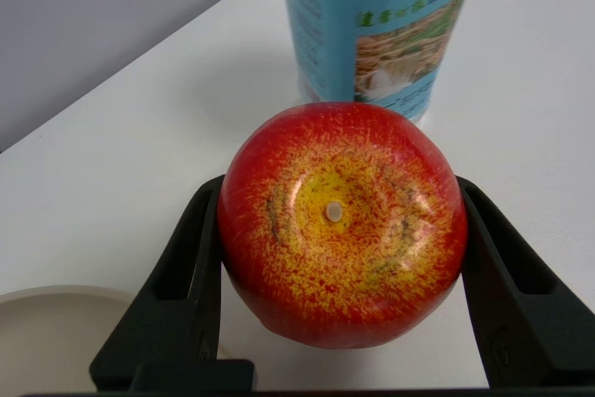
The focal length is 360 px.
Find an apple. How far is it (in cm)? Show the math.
Pixel: (343, 218)
Endpoints: (217, 225), (466, 225)
Size in pixels = 466 − 217 = 249 px
Real size ≈ 6.5 cm
Depth = focal length × real size ÷ size in pixels = 360 × 6.5 ÷ 249 = 9.4 cm
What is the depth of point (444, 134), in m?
0.193
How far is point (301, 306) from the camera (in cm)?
8.2
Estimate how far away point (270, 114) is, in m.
0.207
